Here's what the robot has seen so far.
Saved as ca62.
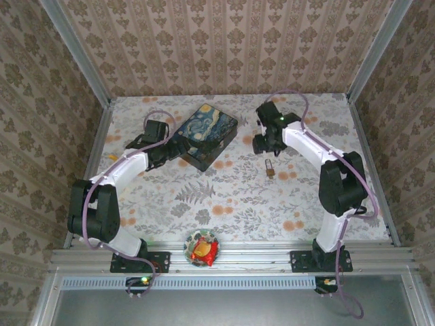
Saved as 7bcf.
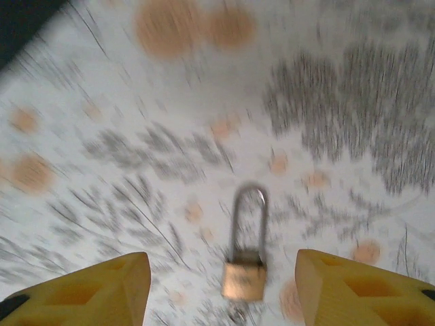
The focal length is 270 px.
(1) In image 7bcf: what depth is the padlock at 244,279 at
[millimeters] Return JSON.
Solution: {"value_mm": 182}
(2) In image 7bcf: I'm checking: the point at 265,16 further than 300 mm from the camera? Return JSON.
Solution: {"value": false}
